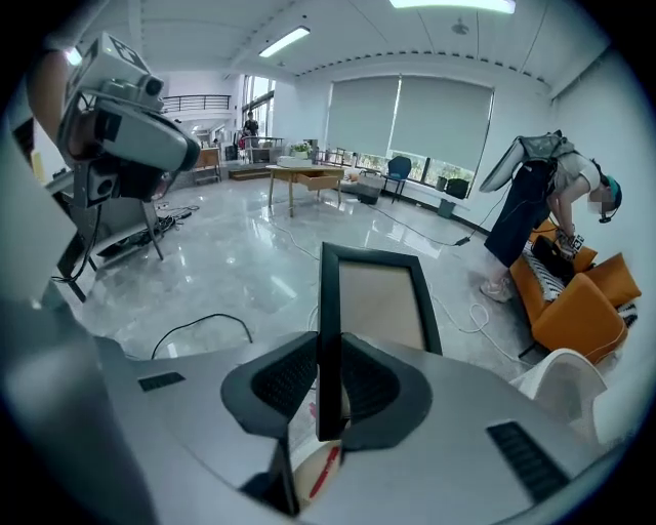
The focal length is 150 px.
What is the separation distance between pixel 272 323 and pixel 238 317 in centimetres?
15.5

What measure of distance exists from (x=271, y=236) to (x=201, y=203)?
161.1 cm

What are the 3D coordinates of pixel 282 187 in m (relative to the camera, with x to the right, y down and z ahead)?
(-0.881, -1.280, 2.673)

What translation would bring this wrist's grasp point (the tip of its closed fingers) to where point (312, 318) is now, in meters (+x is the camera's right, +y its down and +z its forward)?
(-0.069, 0.211, 0.524)

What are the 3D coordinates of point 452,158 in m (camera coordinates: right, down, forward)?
(2.137, -1.709, 2.023)

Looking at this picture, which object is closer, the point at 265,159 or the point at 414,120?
the point at 414,120

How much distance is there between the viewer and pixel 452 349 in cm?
52.3

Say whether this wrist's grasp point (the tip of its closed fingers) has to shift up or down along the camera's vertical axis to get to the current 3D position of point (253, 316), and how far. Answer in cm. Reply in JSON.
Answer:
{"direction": "down", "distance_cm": 20.4}

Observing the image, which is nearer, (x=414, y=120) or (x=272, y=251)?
(x=272, y=251)

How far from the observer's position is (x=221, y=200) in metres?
1.900

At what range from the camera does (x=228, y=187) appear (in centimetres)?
262.2

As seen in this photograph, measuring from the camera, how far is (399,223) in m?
1.707

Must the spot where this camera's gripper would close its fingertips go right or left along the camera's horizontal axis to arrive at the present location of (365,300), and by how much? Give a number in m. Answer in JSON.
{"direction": "right", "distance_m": 0.037}

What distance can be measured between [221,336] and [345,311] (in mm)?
641

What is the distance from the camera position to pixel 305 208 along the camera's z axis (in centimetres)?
176.2

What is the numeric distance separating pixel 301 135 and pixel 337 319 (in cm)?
496.2

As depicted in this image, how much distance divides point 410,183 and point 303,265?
2.801 m

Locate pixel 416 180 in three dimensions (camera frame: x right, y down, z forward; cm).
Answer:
(172.0, -149.6, 268.2)

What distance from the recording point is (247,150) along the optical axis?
3.713 meters

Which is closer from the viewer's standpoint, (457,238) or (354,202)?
(457,238)

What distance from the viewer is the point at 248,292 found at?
2.295 ft

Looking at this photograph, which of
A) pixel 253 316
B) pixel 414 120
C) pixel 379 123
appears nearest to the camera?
pixel 253 316

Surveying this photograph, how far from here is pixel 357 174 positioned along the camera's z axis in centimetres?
268.4

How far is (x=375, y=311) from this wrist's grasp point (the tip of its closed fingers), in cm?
5.0

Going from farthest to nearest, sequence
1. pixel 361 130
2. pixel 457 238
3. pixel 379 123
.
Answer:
pixel 361 130
pixel 379 123
pixel 457 238

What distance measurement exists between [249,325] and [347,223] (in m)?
1.246

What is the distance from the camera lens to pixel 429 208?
8.373 ft
